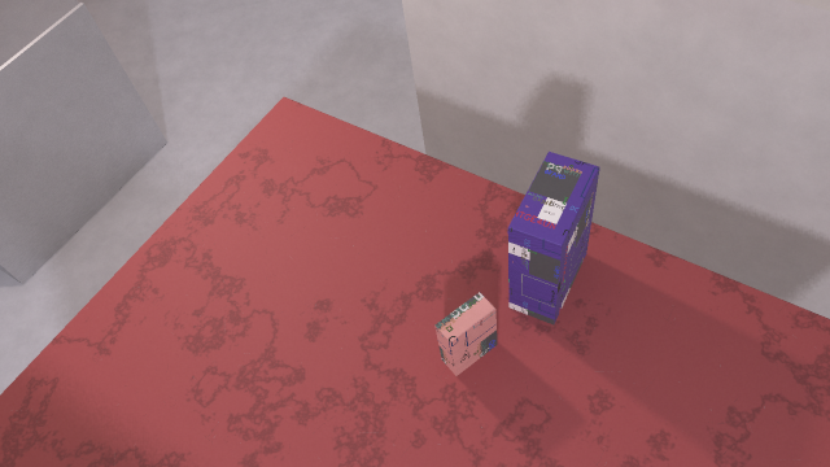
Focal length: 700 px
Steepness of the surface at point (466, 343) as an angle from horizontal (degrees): 90
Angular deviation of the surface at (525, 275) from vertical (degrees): 0
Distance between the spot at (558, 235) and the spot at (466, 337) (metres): 0.132
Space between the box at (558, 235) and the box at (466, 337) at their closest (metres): 0.037
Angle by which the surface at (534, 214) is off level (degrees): 0
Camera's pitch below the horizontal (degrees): 55
